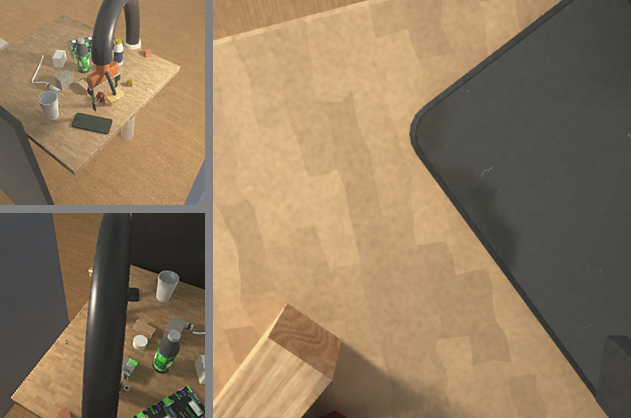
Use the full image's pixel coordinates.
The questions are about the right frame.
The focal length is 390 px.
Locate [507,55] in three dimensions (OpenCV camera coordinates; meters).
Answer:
(0.024, -0.044, 0.116)

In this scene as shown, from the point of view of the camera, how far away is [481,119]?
11.9cm

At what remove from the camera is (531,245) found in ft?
0.425

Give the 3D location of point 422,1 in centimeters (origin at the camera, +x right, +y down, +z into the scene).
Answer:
(0.0, -6.2, 11.8)

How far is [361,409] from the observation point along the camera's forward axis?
14.9 cm

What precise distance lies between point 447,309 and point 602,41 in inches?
3.81

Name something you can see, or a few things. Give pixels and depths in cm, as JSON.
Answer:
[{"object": "block", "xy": [280, 371], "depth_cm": 11.8}, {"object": "phone", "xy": [601, 195], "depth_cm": 12.7}]

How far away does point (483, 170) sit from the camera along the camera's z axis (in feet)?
0.403

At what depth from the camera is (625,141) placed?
0.407ft

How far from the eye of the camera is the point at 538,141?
12.2 centimetres

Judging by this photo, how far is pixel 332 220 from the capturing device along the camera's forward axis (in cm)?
13.1

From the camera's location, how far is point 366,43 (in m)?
0.119

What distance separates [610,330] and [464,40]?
0.106 meters
